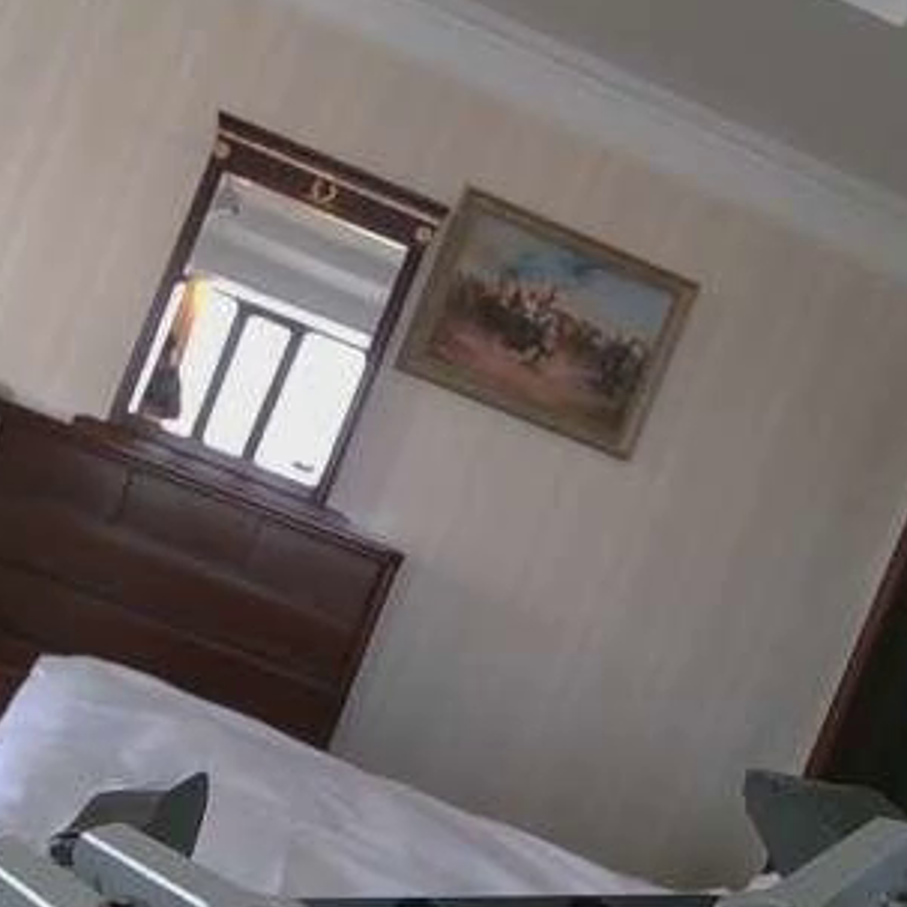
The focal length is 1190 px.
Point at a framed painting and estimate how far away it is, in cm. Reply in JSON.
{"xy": [552, 327], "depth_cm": 372.5}
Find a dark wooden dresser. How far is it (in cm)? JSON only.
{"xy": [94, 540], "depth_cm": 315.2}
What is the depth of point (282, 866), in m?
1.201
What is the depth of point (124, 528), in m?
3.159
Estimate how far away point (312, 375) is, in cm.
361.9
